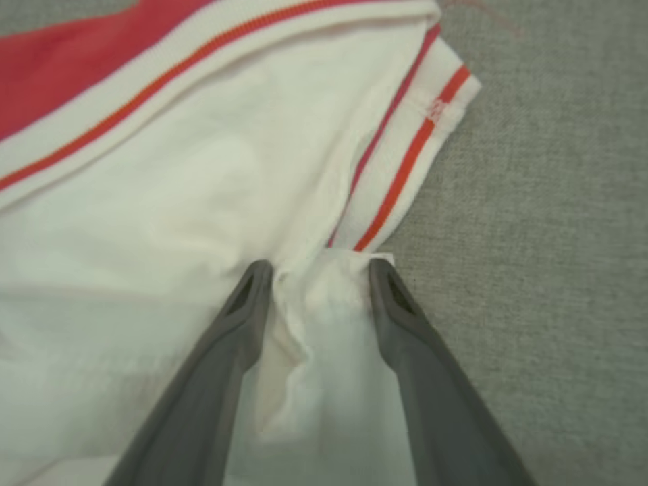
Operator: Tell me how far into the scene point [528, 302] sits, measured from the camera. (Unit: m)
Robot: About 0.093 metres from the camera.
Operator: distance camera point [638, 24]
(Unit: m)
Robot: It's about 0.101 metres away.
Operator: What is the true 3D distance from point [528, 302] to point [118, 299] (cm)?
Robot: Close to 11.7 centimetres.
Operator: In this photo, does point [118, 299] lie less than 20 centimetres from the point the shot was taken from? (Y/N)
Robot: Y.
